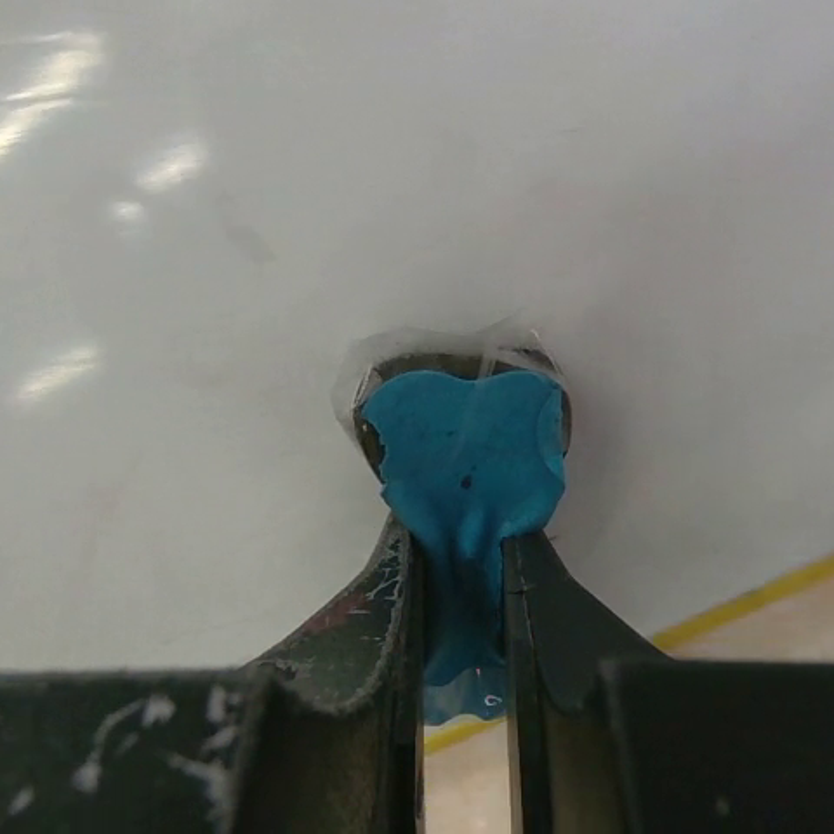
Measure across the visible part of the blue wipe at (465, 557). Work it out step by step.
True size ≈ 5.5 cm
Edge pixels: (461, 380), (469, 713)
Apparent size = sqrt((469 - 461)^2 + (713 - 380)^2) = 333 px
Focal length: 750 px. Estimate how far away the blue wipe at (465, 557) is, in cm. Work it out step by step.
Depth = focal length * true size / apparent size = 750 * 5.5 / 333 = 12.4 cm
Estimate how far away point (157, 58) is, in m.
0.136
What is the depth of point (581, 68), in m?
0.151
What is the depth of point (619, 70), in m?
0.153
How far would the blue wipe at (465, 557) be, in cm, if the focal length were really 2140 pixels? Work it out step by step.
Depth = focal length * true size / apparent size = 2140 * 5.5 / 333 = 35.3 cm
